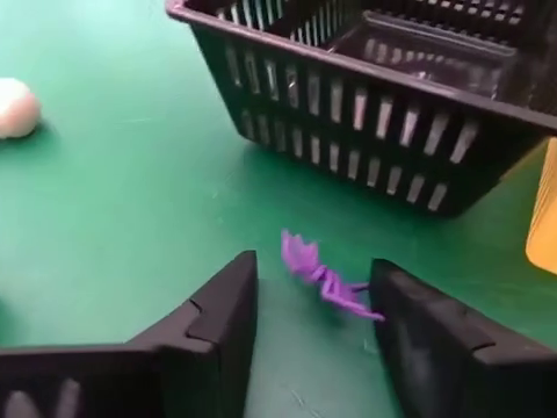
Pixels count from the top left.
delta depth the purple spider near (318,279) vs the black basket near (397,80)?
=> The distance from the camera to the purple spider near (318,279) exceeds that to the black basket near (397,80) by 0.028 m.
At what distance from the camera does the spot at pixel (417,267) appear?
=> The picture puts the spot at pixel (417,267) at a depth of 0.113 m.
Looking at this photo, what's the depth of the spot at pixel (421,319)?
=> The distance between the lens and the spot at pixel (421,319) is 0.076 m.
Camera-to-spot at pixel (554,231) range?
=> The spot at pixel (554,231) has a depth from the camera of 0.099 m.
Assess if the spot at pixel (547,158) is at a larger distance from the camera than the spot at pixel (347,352).
=> yes
The spot at pixel (351,137) is how far from the camera?
=> The picture puts the spot at pixel (351,137) at a depth of 0.107 m.
i need the depth for the spot at pixel (275,238)
=> In camera coordinates, the spot at pixel (275,238) has a depth of 0.121 m.
